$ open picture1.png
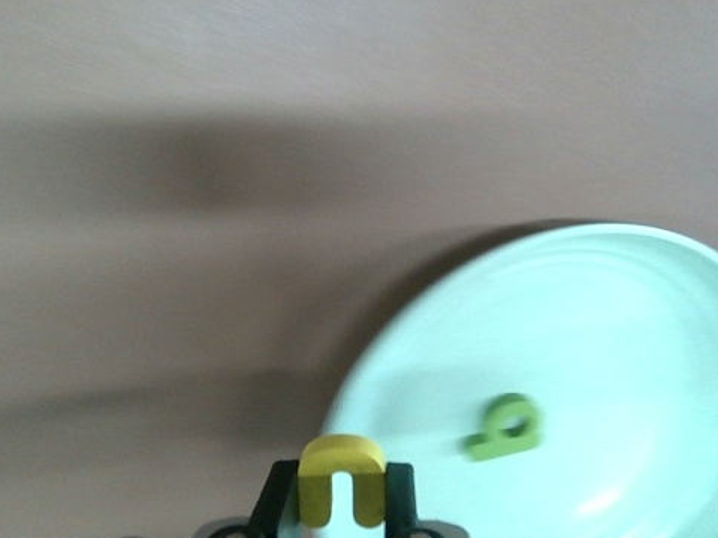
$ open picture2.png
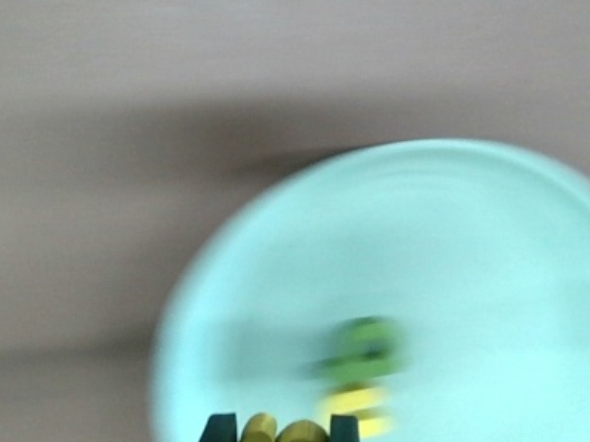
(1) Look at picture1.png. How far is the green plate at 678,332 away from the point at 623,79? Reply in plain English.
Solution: The distance of the green plate at 678,332 from the point at 623,79 is about 4 inches.
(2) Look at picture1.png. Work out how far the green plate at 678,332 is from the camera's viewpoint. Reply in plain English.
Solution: Relative to the camera, the green plate at 678,332 sits at a depth of 9 inches.
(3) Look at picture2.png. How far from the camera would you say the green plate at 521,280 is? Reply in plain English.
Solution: From where the picture was taken, the green plate at 521,280 is about 10 inches away.
